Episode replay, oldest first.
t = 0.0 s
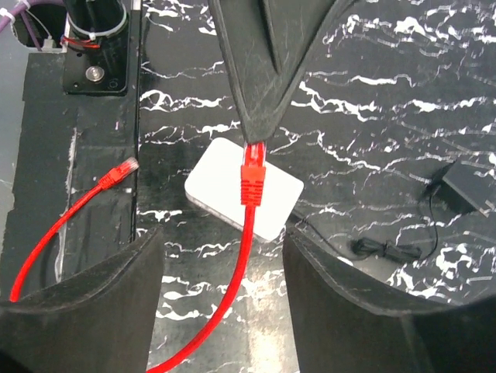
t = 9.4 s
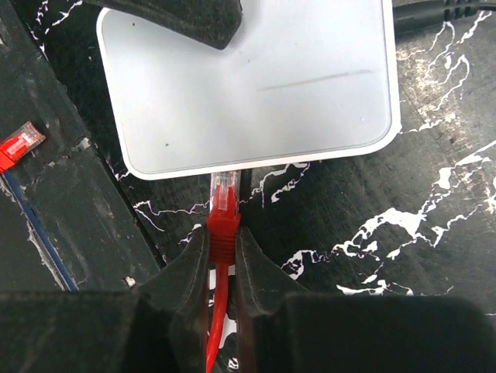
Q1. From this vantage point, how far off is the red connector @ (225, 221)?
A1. Approx. 13.5 cm

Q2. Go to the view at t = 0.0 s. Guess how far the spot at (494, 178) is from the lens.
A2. Approx. 40.6 cm

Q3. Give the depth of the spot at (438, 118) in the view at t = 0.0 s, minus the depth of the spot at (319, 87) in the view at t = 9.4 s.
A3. 31.4 cm

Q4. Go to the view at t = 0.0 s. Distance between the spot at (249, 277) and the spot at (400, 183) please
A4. Approx. 20.0 cm

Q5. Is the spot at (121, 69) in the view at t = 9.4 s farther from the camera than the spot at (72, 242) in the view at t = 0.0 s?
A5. No

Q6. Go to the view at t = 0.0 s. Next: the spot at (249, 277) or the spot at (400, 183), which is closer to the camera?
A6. The spot at (249, 277)

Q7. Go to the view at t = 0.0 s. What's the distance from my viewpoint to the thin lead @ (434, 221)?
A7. Approx. 37.6 cm

